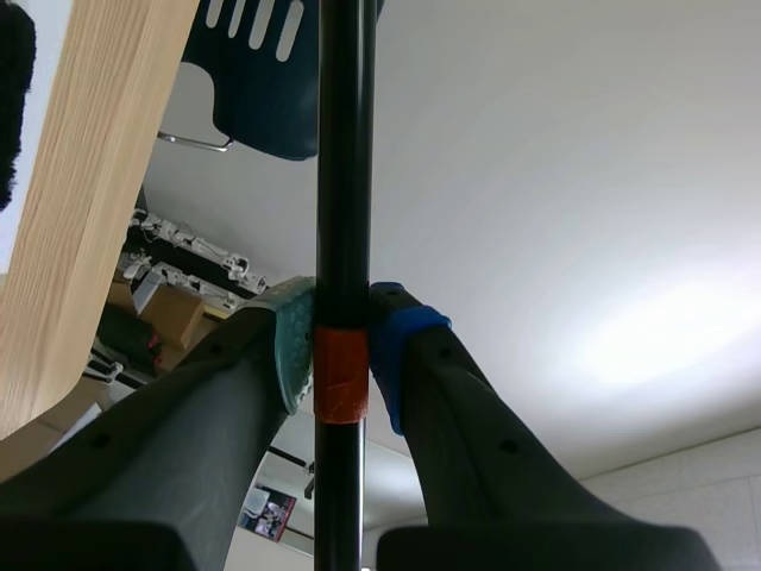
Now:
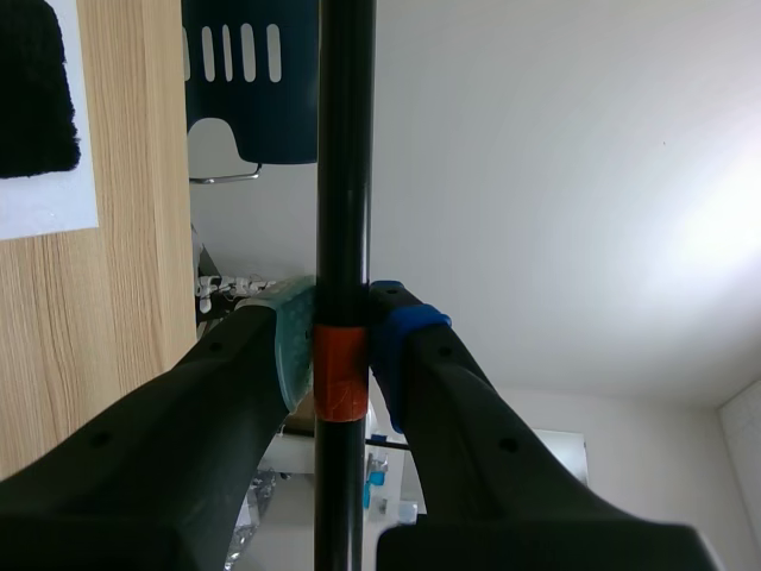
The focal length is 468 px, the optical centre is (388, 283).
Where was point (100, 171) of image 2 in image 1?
[39, 157]
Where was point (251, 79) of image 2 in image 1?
[255, 46]
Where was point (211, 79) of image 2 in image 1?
[211, 25]
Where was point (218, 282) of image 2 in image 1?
[142, 218]
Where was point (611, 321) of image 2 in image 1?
[509, 386]
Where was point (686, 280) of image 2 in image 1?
[585, 376]
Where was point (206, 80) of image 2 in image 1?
[206, 24]
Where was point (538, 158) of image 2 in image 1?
[503, 226]
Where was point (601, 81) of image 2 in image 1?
[585, 184]
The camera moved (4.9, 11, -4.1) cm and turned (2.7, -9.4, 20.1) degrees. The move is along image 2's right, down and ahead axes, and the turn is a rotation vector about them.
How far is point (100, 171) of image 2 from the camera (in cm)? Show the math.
Match in image 1: (39, 157)
Lens distortion: small
Without the rotation = (39, 157) rotated by (-2.7, 9.4, -20.1) degrees = (131, 293)
Shift in y = 293 - 171 = 122 px
Pixels from centre = 293 - 283 = 10 px
Depth = (focal length * move down - pixels from centre * move ahead) / shift = (468 * 11 - 10 * (-4.1)) / 122 = (5148 - (-41)) / 122 = 5189 / 122 = 42.5 cm
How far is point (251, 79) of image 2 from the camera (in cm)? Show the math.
Match in image 1: (255, 46)
Lens distortion: small
Without the rotation = (255, 46) rotated by (-2.7, 9.4, -20.1) degrees = (271, 125)
Shift in y = 125 - 79 = 46 px
Pixels from centre = 125 - 283 = -158 px
Depth = (focal length * move down - pixels from centre * move ahead) / shift = (468 * 11 - (-158) * (-4.1)) / 46 = (5148 - 647.8) / 46 = 4500.2 / 46 = 97.8 cm
